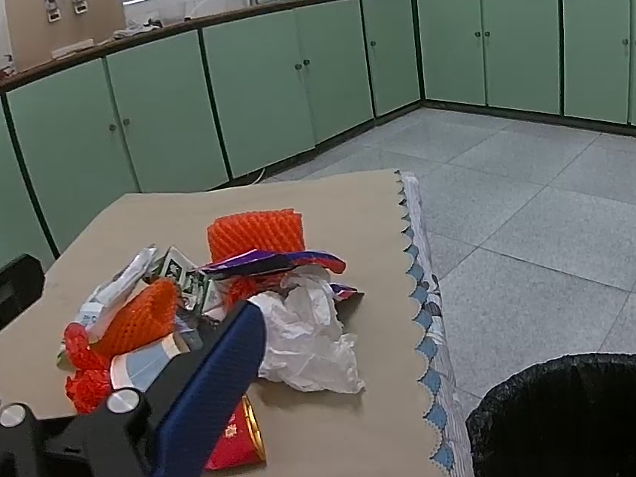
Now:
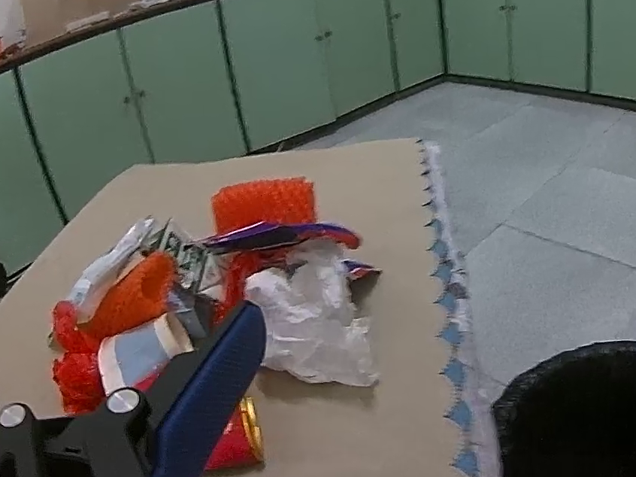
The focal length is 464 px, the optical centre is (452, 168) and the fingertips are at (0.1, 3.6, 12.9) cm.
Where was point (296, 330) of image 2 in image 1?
[291, 345]
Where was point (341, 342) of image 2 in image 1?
[331, 355]
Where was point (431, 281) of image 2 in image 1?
[409, 301]
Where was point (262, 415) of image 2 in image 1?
[262, 421]
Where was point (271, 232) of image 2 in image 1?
[266, 260]
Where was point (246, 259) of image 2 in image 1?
[244, 284]
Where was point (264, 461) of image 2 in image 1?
[266, 461]
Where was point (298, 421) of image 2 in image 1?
[294, 426]
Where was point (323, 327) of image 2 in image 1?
[315, 342]
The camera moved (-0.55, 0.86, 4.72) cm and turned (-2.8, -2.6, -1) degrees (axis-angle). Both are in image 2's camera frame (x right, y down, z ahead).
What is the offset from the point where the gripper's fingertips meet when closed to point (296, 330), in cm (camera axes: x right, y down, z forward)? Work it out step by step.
Match in image 1: (291, 345)
Lens distortion: too large to triangulate
Depth ≈ 29.7 cm
Right of the camera ≈ -10.9 cm
Down from the camera ≈ 11.3 cm
Offset = (right, down, depth) - fingertips = (-10.9, 11.3, 29.7) - (0.1, 3.6, 12.9) = (-11.0, 7.7, 16.8) cm
Between the fingers? no
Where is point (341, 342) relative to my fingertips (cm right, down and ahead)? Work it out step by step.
Match in image 1: (331, 355)
Lens distortion: too large to triangulate
Depth ≈ 30.0 cm
Right of the camera ≈ -7.7 cm
Down from the camera ≈ 12.1 cm
Offset = (right, down, depth) - fingertips = (-7.7, 12.1, 30.0) - (0.1, 3.6, 12.9) = (-7.8, 8.5, 17.1) cm
Between the fingers? no
